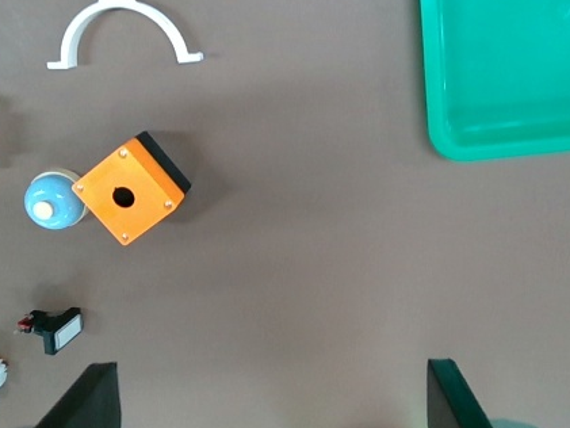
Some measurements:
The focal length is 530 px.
alignment offset from the tool axis to the green tray @ (433, 57): Right 0.13 metres / up 0.13 metres.
forward gap from fingertips along the approach axis to the green tray @ (433, 57): 0.33 metres.
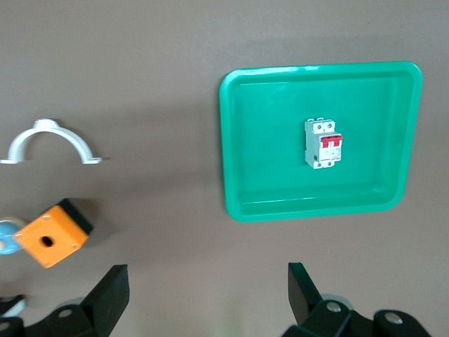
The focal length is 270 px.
alignment offset from the tool axis to the circuit breaker @ (323, 142): Right 0.16 metres / up 0.07 metres.
forward gap from fingertips along the approach axis to the circuit breaker @ (323, 142): 0.26 metres.
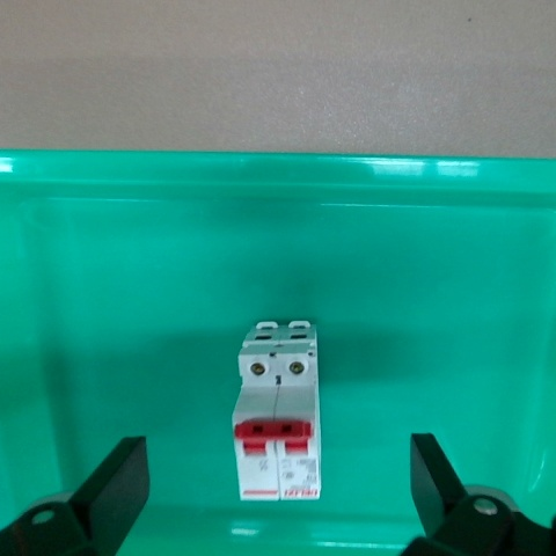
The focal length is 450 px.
alignment offset from the tool axis to the tray @ (513, 289): Right 0.12 metres / up 0.05 metres.
forward gap from fingertips along the approach axis to the tray @ (513, 289): 0.07 metres.
